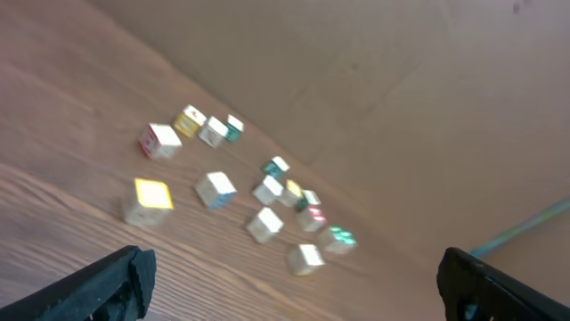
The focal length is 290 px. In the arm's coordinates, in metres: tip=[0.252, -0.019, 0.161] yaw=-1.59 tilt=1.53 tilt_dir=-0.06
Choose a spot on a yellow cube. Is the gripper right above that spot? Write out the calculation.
Yellow cube: at (151, 194)
Spot straight below the gripper: below the image
Offset right in the image ≈ -0.034 m
Offset up in the image ≈ 0.147 m
Image right, in the arm's axes = (cos(yaw), sin(yaw)) = (cos(-1.59), sin(-1.59)) = (-0.019, -1.000)
Image up, in the arm's axes = (-sin(yaw), cos(yaw)) = (1.000, -0.019)
Move = offset right × image right + offset up × image up = -0.034 × (-0.019, -1.000) + 0.147 × (1.000, -0.019) = (0.148, 0.031) m
Goal = tip + move = (0.252, -0.019) + (0.148, 0.031) = (0.400, 0.012) m
Length of the move = √(0.148² + 0.031²) = 0.151 m
Lined up (within 0.02 m)? 0.151 ≥ 0.02, so no
